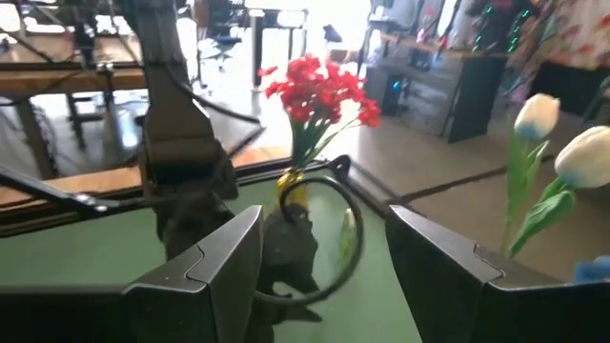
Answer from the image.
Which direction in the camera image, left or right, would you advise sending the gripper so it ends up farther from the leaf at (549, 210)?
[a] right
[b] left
b
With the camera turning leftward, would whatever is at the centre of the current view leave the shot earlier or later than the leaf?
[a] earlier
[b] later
b
